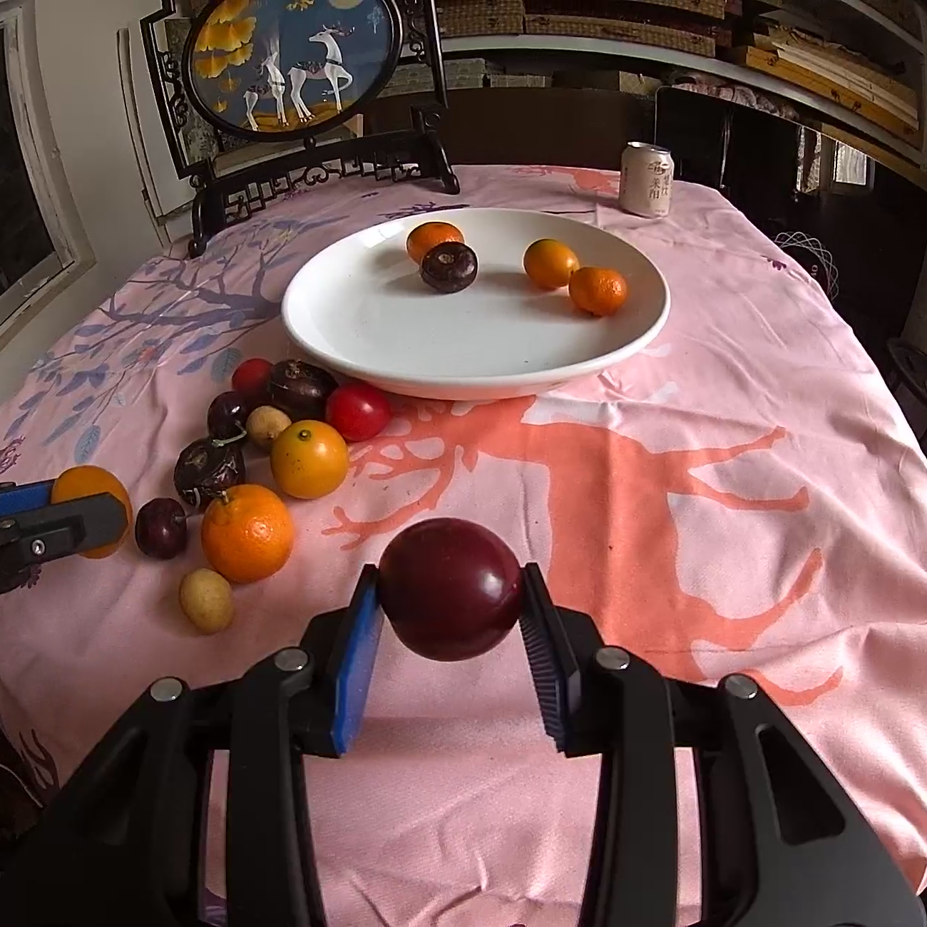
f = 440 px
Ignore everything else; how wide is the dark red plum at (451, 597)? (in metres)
~0.037 m

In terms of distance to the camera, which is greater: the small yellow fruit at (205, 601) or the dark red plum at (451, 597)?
the small yellow fruit

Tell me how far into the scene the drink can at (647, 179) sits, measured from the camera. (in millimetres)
~392 mm

